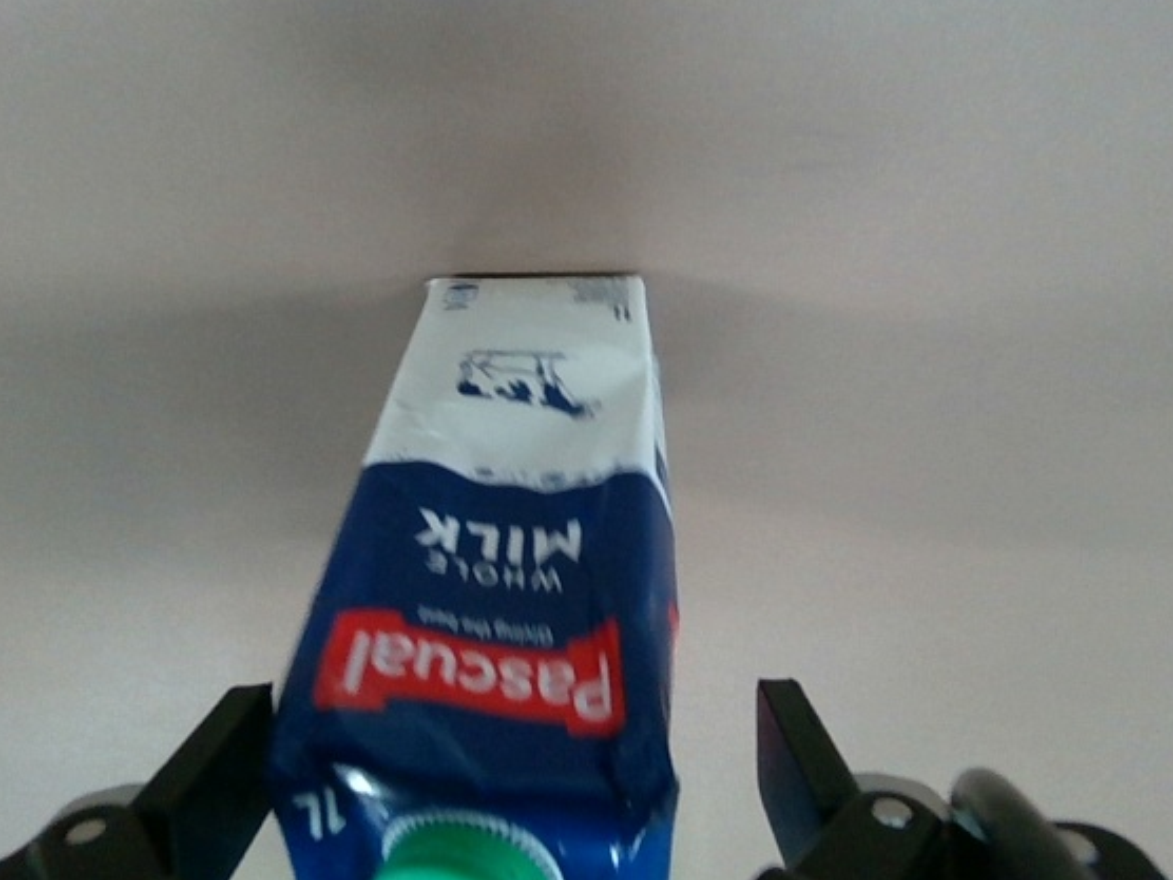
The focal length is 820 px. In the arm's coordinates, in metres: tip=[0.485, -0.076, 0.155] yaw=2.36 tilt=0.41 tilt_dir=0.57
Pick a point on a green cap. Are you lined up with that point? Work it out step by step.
Green cap: pixel (446, 859)
Going straight down, the gripper lands at: (575, 353)
Error right in the picture ~ -0.006 m
Error up in the picture ~ 0.009 m, after correcting for the viewing angle (in raw pixels, the point is below the landing spot)
Picture right, in the arm's axes = (cos(yaw), sin(yaw)) = (cos(2.36), sin(2.36)) = (-0.710, 0.704)
Picture up, in the arm's axes = (-sin(yaw), cos(yaw)) = (-0.704, -0.710)
Move = error right * picture right + error up * picture up = -0.006 * (-0.710, 0.704) + 0.009 * (-0.704, -0.710) = (-0.002, -0.011) m
Target = tip + move = (0.485, -0.076) + (-0.002, -0.011) = (0.483, -0.087) m
Length of the move = sqrt((-0.002)**2 + (-0.011)**2) = 0.011 m
Lined up (within 0.02 m)? 0.011 < 0.02, so yes
